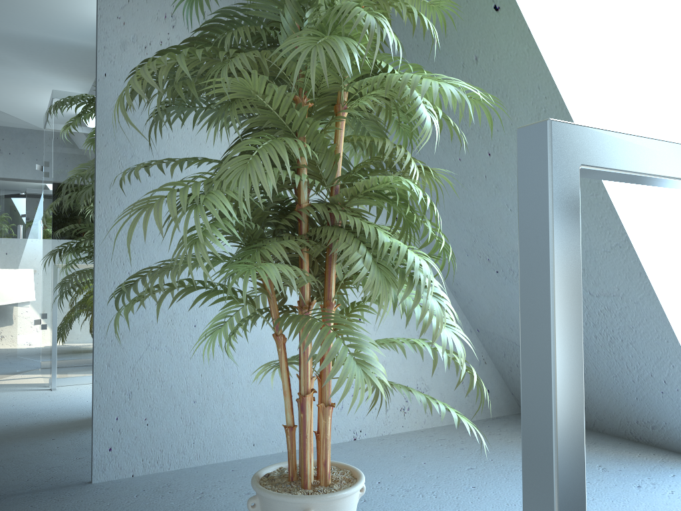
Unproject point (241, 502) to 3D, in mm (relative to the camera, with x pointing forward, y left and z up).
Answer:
(2002, 335, -836)

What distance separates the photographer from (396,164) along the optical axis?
2.74m

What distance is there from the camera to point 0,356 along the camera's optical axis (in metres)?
2.07

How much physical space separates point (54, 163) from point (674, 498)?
249cm

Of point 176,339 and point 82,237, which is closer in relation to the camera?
point 82,237

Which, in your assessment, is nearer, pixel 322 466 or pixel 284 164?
pixel 322 466

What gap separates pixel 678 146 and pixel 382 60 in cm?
131

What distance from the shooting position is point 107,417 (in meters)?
2.22

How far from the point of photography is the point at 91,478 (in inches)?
86.7

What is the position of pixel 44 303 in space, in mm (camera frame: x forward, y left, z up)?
(2145, 1075, -175)

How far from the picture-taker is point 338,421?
8.91ft

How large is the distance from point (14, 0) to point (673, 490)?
2943 millimetres

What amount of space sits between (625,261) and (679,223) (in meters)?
0.28

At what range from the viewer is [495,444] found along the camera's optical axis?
2673 millimetres

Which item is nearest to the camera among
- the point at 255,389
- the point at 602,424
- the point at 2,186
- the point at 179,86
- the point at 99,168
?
the point at 179,86

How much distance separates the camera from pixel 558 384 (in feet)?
1.24

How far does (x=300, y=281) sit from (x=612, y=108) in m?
1.34

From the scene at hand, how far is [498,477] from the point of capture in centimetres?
224

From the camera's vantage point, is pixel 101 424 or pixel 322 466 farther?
pixel 101 424

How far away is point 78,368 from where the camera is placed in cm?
219

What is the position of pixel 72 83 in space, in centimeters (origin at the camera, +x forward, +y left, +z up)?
(222, 101, 65)

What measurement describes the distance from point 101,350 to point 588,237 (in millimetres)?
1861

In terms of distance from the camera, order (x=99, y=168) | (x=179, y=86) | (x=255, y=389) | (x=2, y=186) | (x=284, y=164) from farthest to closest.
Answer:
1. (x=255, y=389)
2. (x=99, y=168)
3. (x=2, y=186)
4. (x=284, y=164)
5. (x=179, y=86)
